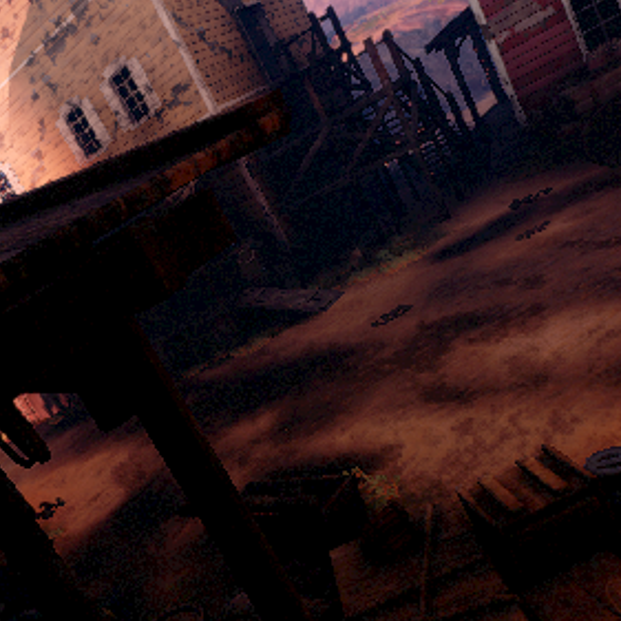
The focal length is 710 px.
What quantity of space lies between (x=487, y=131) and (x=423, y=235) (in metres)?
6.13

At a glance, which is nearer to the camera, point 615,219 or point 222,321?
point 615,219

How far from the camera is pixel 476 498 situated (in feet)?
15.9

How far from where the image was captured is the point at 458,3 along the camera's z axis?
46389 mm

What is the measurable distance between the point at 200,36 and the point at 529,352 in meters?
13.5

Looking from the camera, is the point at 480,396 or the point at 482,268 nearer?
the point at 480,396

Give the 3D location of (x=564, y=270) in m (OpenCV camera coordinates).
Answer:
(3.50, -0.47, 11.33)

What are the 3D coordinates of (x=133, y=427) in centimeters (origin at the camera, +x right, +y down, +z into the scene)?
(-378, 251, 1452)

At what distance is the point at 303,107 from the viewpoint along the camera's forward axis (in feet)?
72.7

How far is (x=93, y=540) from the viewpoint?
9.81 metres

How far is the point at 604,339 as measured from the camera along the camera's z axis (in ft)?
28.6

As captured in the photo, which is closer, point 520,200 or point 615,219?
point 615,219

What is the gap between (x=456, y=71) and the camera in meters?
22.0

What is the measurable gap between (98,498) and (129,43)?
487 inches

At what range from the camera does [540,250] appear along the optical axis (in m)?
12.7

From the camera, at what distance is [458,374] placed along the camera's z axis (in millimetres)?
9527

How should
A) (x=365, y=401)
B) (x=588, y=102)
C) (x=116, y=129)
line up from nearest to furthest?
(x=365, y=401)
(x=588, y=102)
(x=116, y=129)

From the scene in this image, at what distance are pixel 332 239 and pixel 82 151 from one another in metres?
7.65

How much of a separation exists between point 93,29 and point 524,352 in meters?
14.8

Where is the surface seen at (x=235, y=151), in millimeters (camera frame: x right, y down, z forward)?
(-246, -476, 2237)

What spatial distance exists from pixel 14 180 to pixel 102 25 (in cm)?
591

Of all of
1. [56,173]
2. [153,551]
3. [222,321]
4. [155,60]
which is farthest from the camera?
[56,173]

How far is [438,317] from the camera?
11990 millimetres
